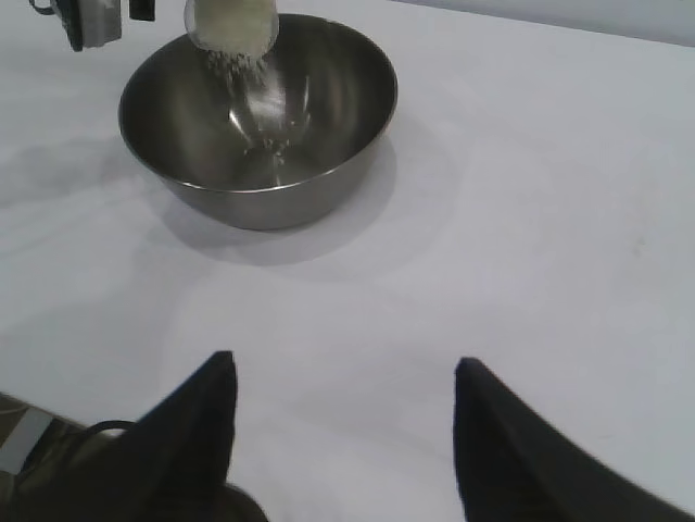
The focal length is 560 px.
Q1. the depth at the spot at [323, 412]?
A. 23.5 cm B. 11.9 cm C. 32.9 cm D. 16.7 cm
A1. C.

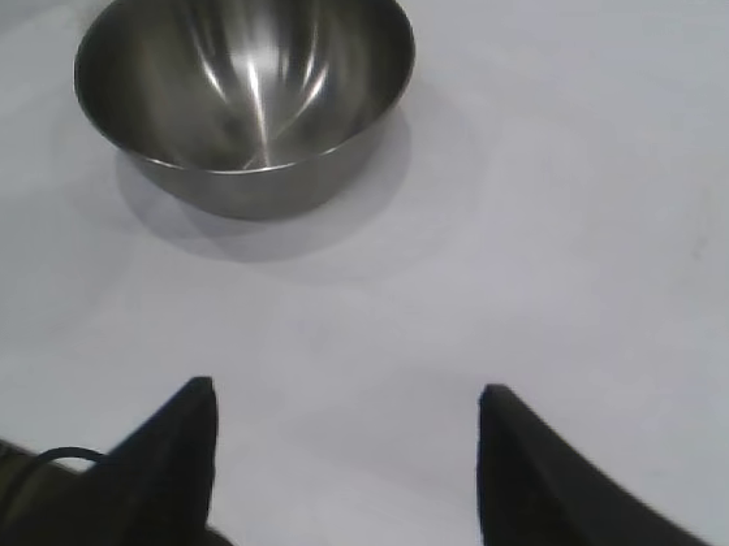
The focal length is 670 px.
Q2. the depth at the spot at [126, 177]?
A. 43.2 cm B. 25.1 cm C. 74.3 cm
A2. A.

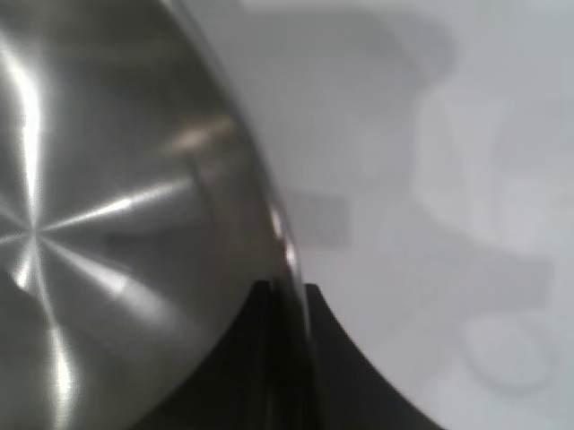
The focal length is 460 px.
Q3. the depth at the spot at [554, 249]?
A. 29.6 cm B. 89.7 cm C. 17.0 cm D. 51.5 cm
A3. C.

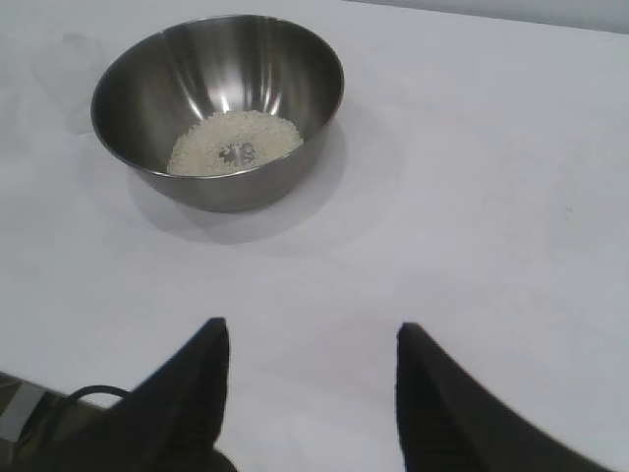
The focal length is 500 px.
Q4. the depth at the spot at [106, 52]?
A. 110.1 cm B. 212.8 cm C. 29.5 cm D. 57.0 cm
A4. D.

